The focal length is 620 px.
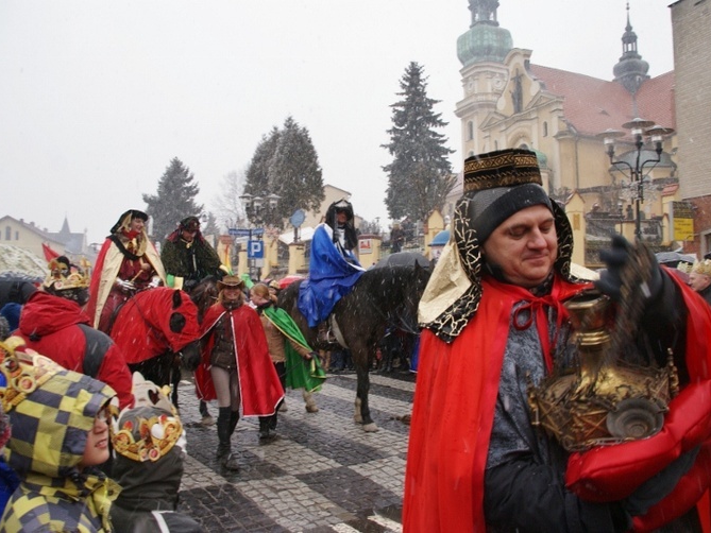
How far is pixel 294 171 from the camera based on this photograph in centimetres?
4556

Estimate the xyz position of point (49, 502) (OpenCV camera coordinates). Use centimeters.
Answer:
(-106, 82, 214)

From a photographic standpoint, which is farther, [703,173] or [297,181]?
[297,181]

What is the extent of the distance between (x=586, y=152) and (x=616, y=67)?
23.9m

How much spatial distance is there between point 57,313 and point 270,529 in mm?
2362

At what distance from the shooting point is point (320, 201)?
47217mm

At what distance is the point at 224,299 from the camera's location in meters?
6.84

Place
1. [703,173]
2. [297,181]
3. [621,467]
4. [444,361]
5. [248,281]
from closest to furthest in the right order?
[621,467] → [444,361] → [248,281] → [703,173] → [297,181]

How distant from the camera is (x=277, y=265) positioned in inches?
1238

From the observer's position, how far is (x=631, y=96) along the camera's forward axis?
61647 millimetres

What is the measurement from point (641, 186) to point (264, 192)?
3403 cm

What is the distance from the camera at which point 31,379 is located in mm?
2265

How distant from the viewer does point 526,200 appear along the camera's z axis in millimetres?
1920

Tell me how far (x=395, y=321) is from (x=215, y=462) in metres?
2.95

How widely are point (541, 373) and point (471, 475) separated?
37 centimetres

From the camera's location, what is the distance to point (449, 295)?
209cm

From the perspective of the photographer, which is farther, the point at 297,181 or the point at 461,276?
the point at 297,181

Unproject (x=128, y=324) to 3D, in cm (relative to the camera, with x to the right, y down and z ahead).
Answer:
(-244, 62, 662)

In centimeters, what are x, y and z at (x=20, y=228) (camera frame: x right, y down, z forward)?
(-4204, -474, 7753)

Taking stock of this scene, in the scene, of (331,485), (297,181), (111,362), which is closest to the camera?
(111,362)

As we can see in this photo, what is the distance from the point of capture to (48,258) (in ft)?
17.2

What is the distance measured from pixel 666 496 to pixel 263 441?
6.49 m

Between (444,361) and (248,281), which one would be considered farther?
(248,281)
